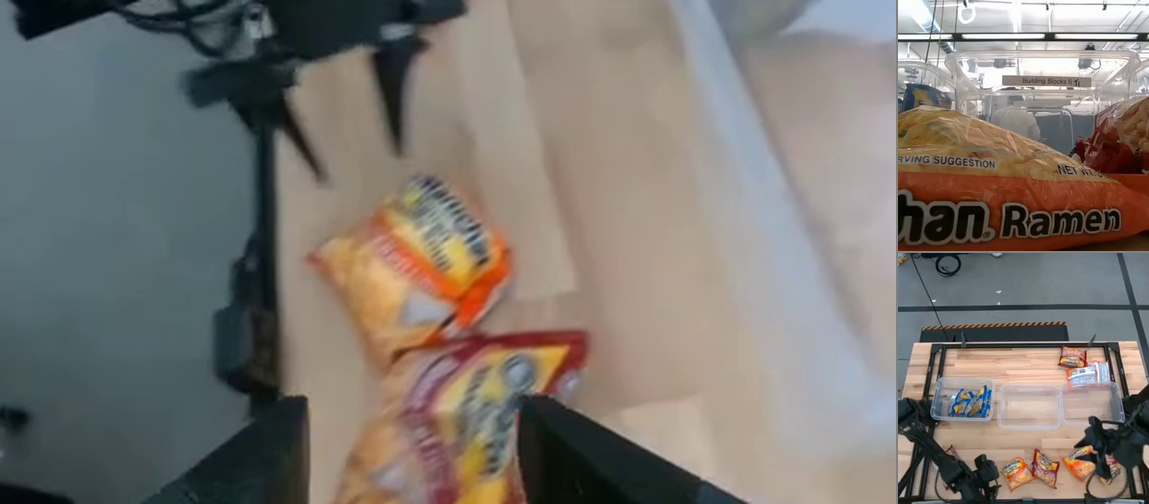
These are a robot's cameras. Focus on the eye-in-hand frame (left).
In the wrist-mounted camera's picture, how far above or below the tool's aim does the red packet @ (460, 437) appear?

5.2 in down

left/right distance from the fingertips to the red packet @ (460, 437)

1.7 in right

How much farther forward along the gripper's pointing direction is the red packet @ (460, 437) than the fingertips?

Around 8.2 in

